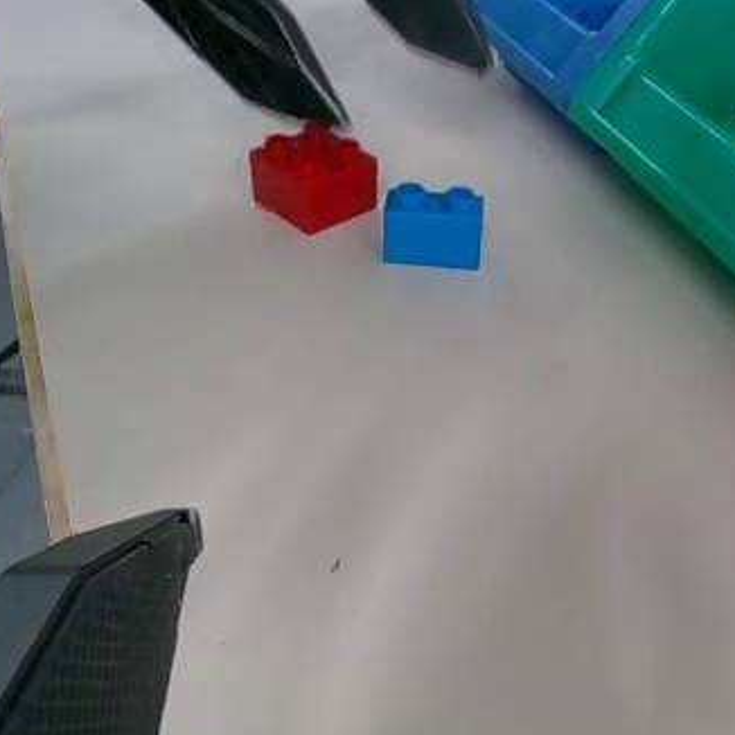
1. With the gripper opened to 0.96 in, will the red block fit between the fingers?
No.
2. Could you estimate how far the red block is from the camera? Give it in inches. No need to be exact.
Approximately 12 in.
